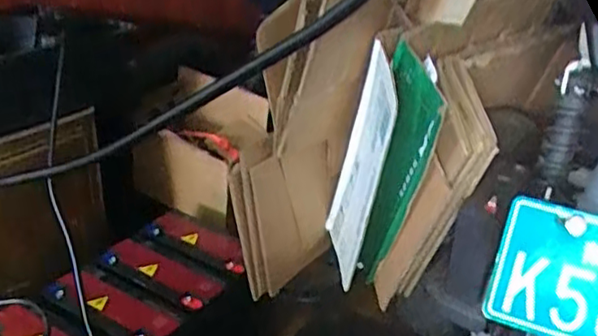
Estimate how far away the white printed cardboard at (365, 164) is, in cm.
69.2
